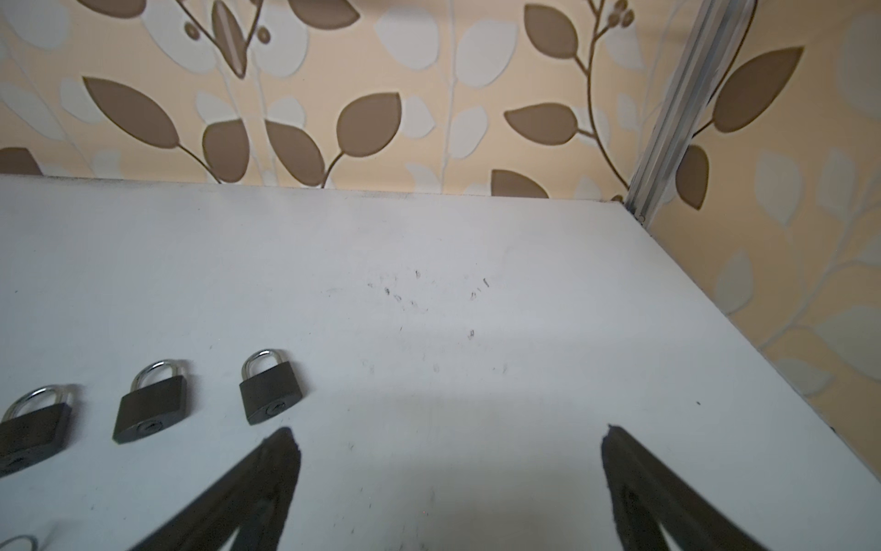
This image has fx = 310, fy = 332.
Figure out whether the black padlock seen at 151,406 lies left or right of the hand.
Left
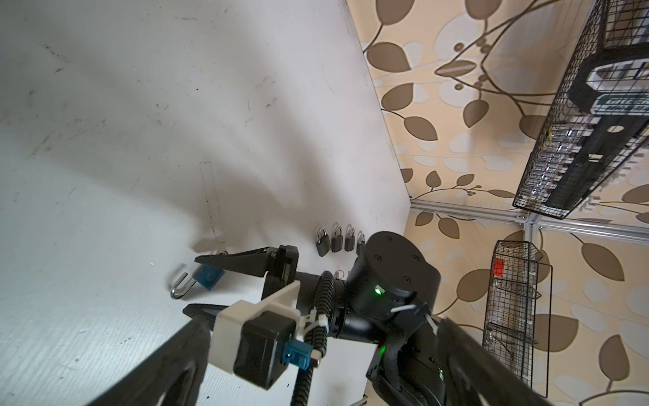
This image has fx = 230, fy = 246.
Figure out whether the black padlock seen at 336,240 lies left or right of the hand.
Right
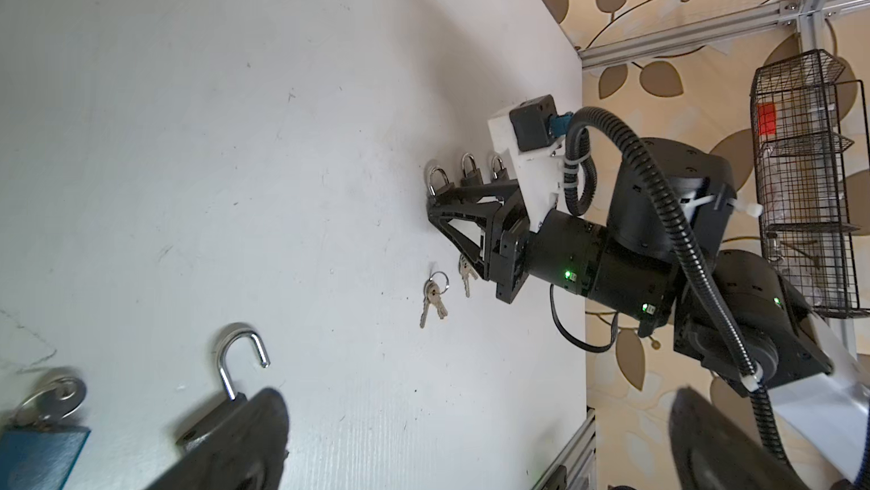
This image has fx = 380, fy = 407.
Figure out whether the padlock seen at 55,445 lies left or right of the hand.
Left
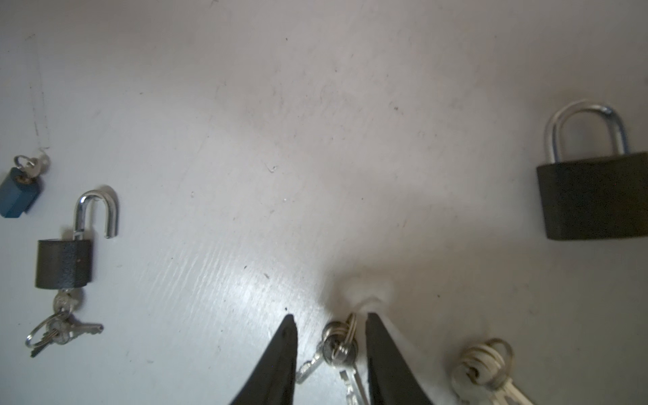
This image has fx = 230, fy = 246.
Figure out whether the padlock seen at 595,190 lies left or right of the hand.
Right
